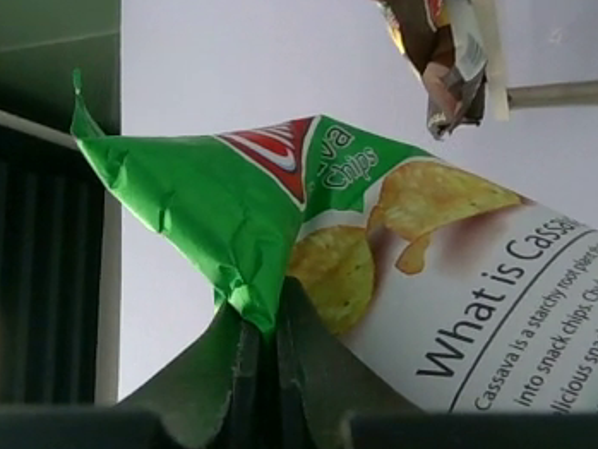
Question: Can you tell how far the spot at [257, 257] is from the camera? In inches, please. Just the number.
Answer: 4.9

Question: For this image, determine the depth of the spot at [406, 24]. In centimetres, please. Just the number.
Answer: 40.6

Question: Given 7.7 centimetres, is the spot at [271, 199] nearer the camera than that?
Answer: no

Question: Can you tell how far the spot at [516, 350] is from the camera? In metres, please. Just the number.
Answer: 0.128

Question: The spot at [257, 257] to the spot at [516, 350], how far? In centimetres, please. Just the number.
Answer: 5.2

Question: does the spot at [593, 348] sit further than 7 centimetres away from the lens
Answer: yes

